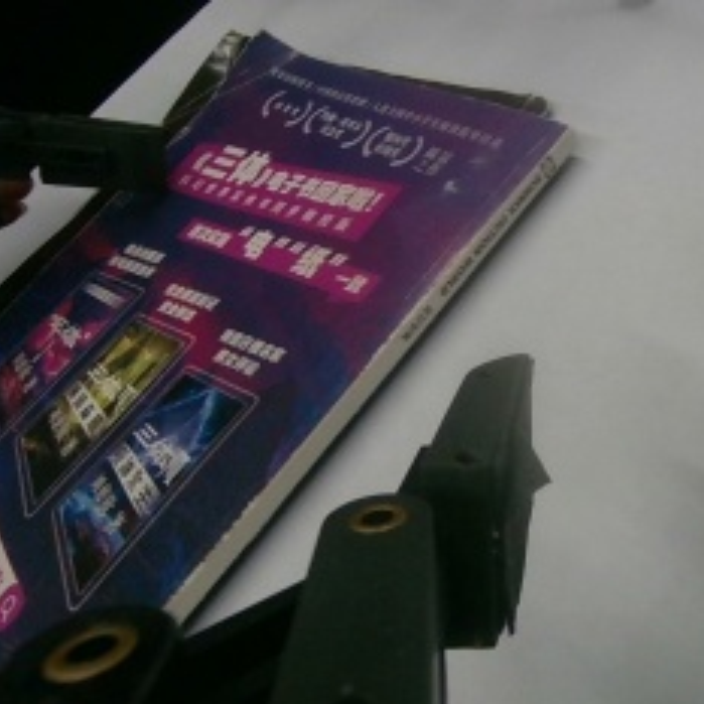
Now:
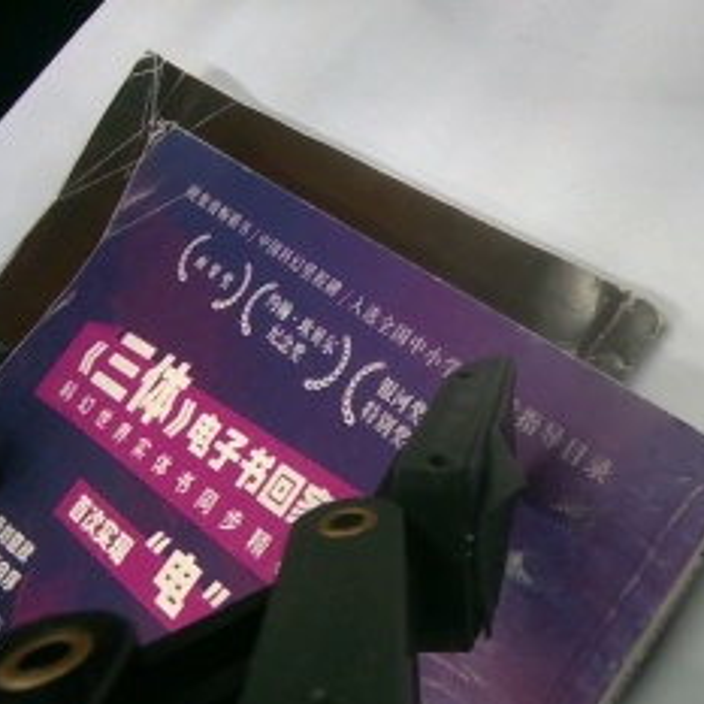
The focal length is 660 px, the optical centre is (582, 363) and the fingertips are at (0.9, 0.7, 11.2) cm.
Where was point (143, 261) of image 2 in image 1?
[239, 108]
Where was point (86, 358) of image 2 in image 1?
[197, 162]
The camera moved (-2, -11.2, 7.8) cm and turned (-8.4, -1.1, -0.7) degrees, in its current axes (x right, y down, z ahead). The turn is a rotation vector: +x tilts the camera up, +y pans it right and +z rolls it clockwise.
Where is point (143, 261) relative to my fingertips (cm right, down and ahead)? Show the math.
In image 1: (239, 108)
Lens distortion: small
Without the rotation = (239, 108) rotated by (8.4, 1.1, 0.7) degrees = (235, -12)
Parallax in y = -12 - 261 = -273 px
Pixels from centre = -12 - 363 = -375 px
Depth = (focal length * move down - pixels from centre * move ahead) / parallax = (660 * (-11.2) - (-375) * 7.8) / (-273) = (-7392 - (-2925)) / (-273) = -4467 / (-273) = 16.4 cm
Right of the camera = (x - centre x) * depth / focal length = (143 - 582) * 16.4 / 660 = -10.9 cm
Down from the camera = (y - centre y) * depth / focal length = (261 - 363) * 16.4 / 660 = -2.5 cm
Offset = (right, down, depth) - fingertips = (-10.9, -2.5, 16.4) - (0.9, 0.7, 11.2) = (-11.8, -3.2, 5.2) cm
Between the fingers? no
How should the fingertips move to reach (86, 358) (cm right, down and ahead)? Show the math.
In image 1: (197, 162)
Lens distortion: small
Without the rotation = (197, 162) rotated by (8.4, 1.1, 0.7) degrees = (195, 49)
Parallax in y = 49 - 358 = -309 px
Pixels from centre = 49 - 363 = -314 px
Depth = (focal length * move down - pixels from centre * move ahead) / parallax = (660 * (-11.2) - (-314) * 7.8) / (-309) = (-7392 - (-2449.2)) / (-309) = -4942.8 / (-309) = 16.0 cm
Right of the camera: about -12.2 cm
Down from the camera: about -0.1 cm
Offset = (right, down, depth) - fingertips = (-12.2, -0.1, 16.0) - (0.9, 0.7, 11.2) = (-13.1, -0.8, 4.8) cm
Between the fingers? no
